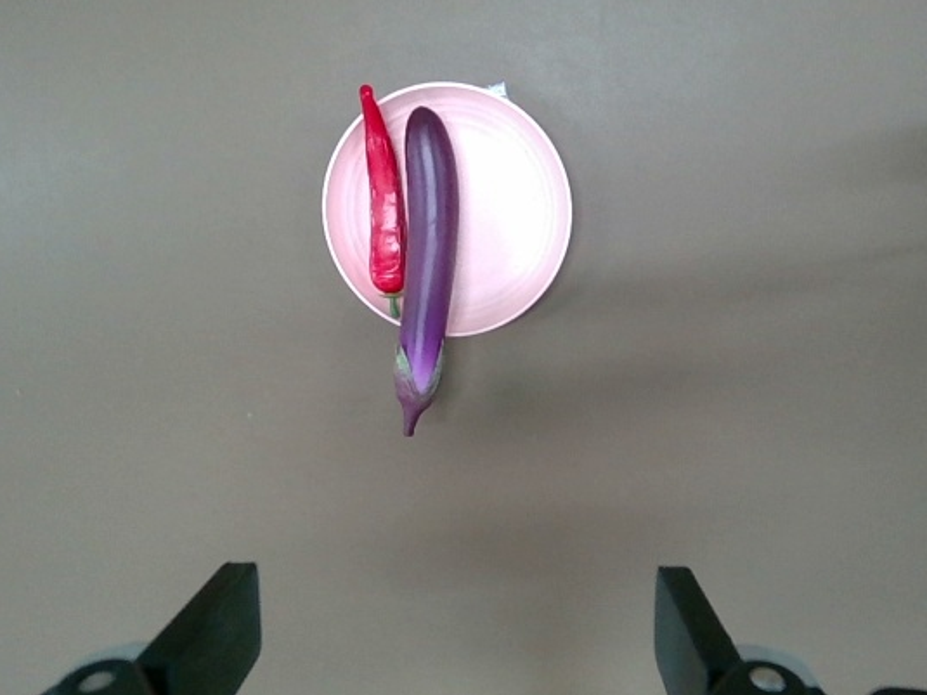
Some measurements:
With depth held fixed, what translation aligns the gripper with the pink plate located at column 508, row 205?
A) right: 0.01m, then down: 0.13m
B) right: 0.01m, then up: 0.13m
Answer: B
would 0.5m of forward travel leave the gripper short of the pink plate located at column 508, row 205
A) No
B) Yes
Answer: A
